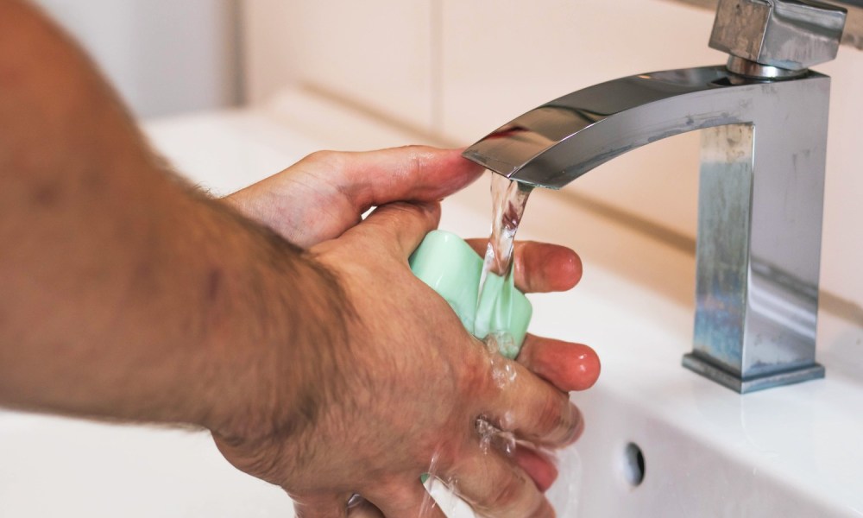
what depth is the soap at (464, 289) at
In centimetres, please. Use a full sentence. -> The distance from the camera to the soap at (464, 289) is 63 centimetres.
